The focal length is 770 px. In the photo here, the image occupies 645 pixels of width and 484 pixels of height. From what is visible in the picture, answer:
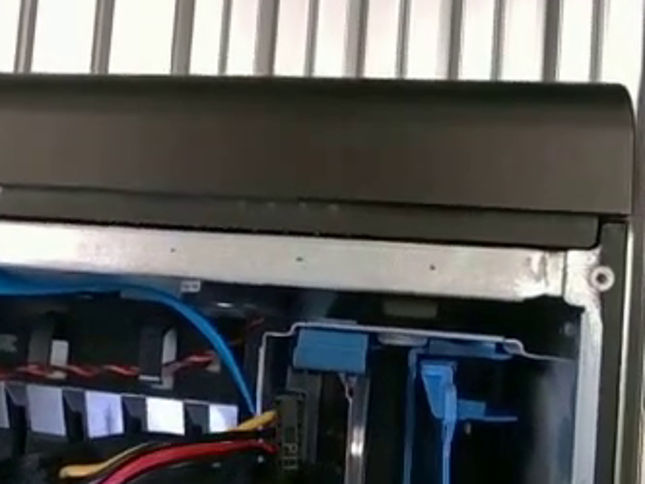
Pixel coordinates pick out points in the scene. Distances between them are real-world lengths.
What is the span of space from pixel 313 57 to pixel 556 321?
218 millimetres

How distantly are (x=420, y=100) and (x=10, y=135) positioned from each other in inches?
3.73

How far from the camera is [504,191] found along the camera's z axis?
0.17m

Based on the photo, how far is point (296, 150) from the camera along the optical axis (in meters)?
0.17

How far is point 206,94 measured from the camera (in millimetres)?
175

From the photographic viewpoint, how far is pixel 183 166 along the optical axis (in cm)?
17.1

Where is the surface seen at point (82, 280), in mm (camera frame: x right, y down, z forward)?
(-61, 10, 189)

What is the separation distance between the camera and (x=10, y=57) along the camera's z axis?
1.215 ft

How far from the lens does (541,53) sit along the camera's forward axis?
0.35 metres

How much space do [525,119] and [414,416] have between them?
0.289 feet

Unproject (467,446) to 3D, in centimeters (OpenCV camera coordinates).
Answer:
(3.9, 5.6, 21.1)

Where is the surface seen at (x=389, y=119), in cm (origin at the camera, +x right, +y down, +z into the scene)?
(1.4, -2.6, 16.9)

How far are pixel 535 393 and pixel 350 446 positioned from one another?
2.20 inches

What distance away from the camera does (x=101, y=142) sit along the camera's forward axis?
0.568 ft

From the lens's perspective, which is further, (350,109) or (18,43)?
(18,43)

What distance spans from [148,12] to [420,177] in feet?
0.81

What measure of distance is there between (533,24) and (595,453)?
242mm

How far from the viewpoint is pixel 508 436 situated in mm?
213

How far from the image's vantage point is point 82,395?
0.24 meters

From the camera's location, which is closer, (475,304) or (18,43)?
(475,304)

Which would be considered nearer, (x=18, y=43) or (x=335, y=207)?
(x=335, y=207)
